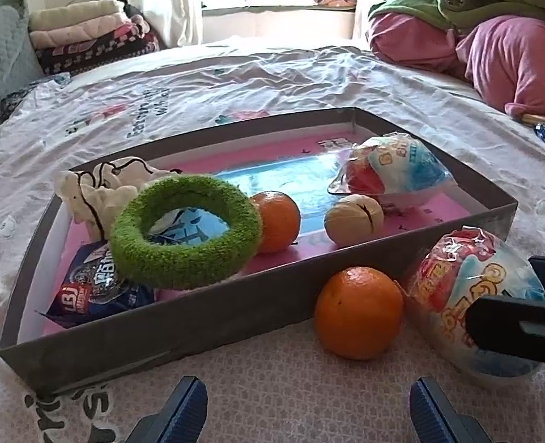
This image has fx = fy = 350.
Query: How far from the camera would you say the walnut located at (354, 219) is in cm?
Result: About 17.9 centimeters
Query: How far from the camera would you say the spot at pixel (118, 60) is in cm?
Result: About 158.4 centimeters
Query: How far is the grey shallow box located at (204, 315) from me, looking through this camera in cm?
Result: About 14.3 centimeters
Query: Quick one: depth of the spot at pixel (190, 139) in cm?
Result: About 33.0 centimeters
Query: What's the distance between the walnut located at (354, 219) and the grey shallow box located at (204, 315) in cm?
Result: About 9.0 centimeters
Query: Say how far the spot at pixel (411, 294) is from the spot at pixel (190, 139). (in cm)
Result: About 26.3 centimeters
